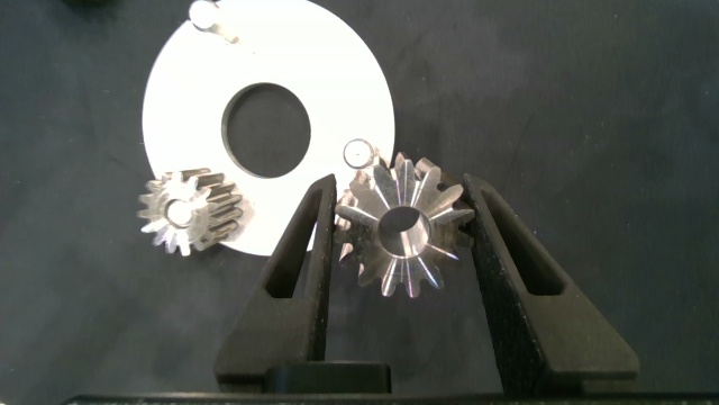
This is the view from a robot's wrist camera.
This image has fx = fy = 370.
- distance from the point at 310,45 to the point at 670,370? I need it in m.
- Around 0.266 meters.
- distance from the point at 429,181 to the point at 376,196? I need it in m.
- Around 0.016 meters.
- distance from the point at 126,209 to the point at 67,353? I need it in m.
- Around 0.110 meters.
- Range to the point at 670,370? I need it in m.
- Around 0.204 meters.
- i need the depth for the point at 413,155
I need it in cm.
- Around 19.6 centimeters.
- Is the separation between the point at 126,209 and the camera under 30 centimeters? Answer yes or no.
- Yes.
